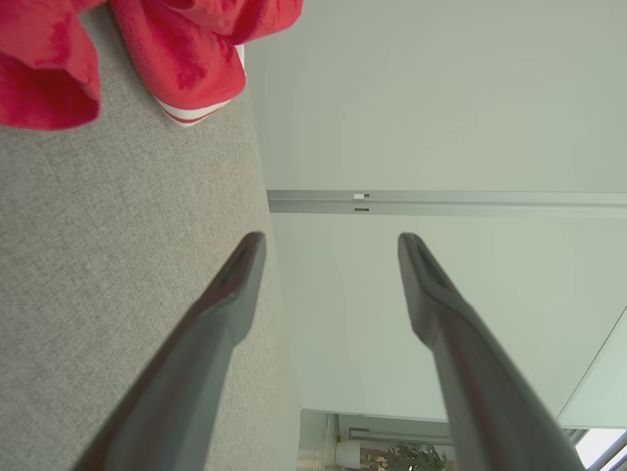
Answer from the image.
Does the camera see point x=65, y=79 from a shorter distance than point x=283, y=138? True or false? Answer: True
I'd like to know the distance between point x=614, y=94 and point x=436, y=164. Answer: About 0.304 m
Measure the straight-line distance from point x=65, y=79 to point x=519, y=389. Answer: About 0.142 m
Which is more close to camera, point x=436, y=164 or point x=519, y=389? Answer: Point x=519, y=389
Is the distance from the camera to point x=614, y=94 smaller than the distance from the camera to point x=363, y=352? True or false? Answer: True
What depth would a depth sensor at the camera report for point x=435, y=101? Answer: About 0.582 m
